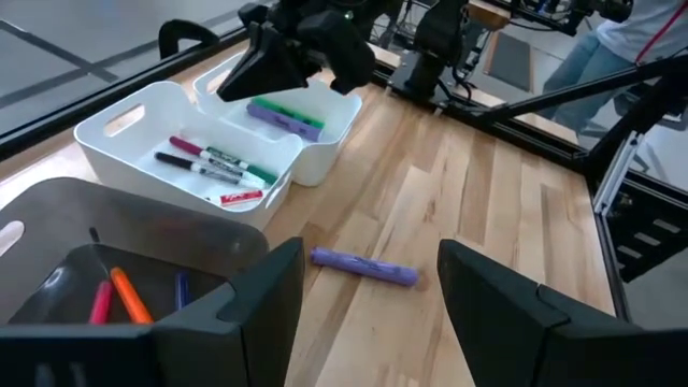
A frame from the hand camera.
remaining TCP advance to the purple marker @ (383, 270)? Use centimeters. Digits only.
23.9
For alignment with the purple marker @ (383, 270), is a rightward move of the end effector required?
yep
